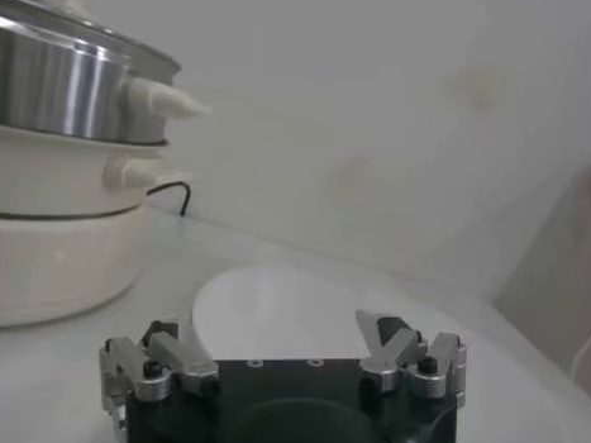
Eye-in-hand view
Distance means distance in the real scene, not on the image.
the spot at x=15, y=84 / the spot at x=515, y=48 distance:
65cm
the spot at x=515, y=48 distance from viewpoint:
64cm
distance between the spot at x=362, y=125 and the spot at x=496, y=106:
20cm
which farther the spot at x=548, y=268 or the spot at x=15, y=84:
The spot at x=548, y=268
depth at the spot at x=314, y=99:
66cm
